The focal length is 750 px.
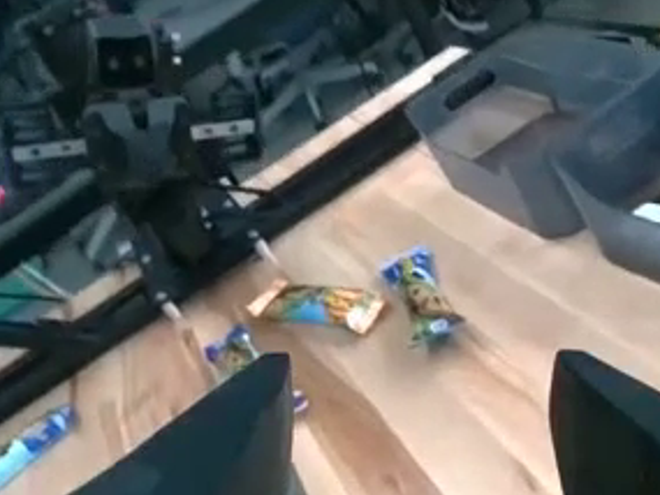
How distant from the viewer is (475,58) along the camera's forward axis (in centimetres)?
69.0

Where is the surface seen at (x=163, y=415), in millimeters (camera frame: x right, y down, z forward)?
(-134, 136, 610)

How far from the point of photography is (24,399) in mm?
744

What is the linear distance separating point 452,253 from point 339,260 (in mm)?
119

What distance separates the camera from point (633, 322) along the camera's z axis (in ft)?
1.457

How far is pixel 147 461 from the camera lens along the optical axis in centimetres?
7.2

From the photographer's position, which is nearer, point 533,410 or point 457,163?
point 533,410

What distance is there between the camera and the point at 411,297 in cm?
54.2

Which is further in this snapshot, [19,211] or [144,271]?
[19,211]

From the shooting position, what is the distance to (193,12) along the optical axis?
1.254 m

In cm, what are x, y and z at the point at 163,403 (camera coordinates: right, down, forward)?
(-13.8, 13.0, 62.6)

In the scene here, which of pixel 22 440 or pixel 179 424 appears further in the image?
pixel 22 440

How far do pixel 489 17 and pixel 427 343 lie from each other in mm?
3162

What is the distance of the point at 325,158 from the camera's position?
831 mm

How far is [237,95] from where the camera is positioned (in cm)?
58.5

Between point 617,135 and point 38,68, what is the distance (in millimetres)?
448

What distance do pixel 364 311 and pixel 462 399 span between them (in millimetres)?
133

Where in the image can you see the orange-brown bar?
(320,306)
